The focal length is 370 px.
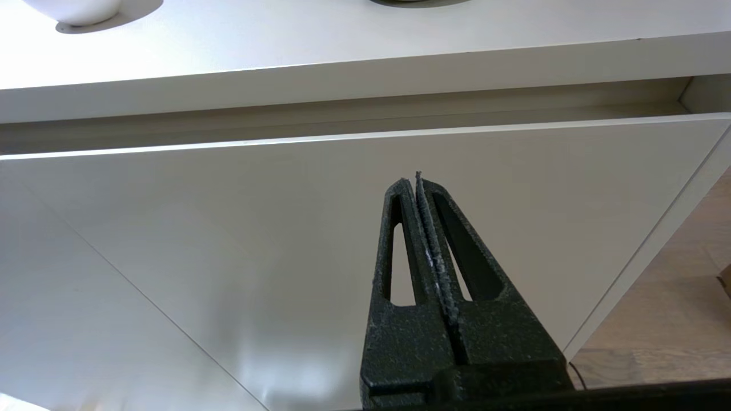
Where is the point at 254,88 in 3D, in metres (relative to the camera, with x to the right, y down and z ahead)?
(-0.082, -0.088, 0.268)

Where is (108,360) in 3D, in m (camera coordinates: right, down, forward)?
(-0.476, 0.279, 0.670)

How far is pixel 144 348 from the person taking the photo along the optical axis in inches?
24.30

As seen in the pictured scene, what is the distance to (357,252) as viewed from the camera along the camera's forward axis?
14.84 inches

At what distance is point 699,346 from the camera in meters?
1.04

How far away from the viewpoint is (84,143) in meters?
0.32

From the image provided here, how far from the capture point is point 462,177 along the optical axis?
29.3 cm

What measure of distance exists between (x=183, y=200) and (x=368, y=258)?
0.608ft

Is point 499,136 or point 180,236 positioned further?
point 180,236

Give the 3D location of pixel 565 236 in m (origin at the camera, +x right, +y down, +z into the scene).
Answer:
(0.186, 0.026, 0.345)

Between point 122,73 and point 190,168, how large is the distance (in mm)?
81

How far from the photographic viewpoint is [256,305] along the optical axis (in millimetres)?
477

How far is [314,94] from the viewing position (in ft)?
0.89

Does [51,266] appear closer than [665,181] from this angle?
No

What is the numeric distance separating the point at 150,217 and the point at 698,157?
1.536 ft

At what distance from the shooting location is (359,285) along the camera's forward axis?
1.404ft

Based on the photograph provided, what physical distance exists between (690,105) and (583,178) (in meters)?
0.10

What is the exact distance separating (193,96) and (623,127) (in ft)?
1.02

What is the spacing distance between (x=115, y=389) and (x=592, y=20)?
3.483 ft

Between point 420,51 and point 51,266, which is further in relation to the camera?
point 51,266

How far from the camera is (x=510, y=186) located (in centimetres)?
29.9
